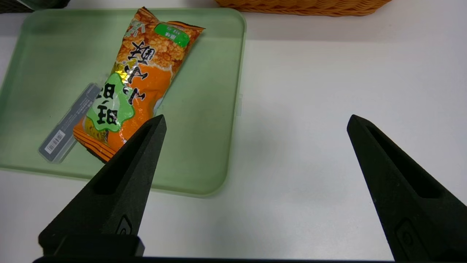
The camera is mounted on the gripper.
The z-distance from the camera to the green tray is 38.8 centimeters.
Measured along its longest side, the snack bag is about 20.1 centimeters.
In camera coordinates, the snack bag has a depth of 29.4 centimeters.
The Euclidean distance from the green tray near <68, 43> to the snack bag near <158, 41> measures 20.6 centimeters.
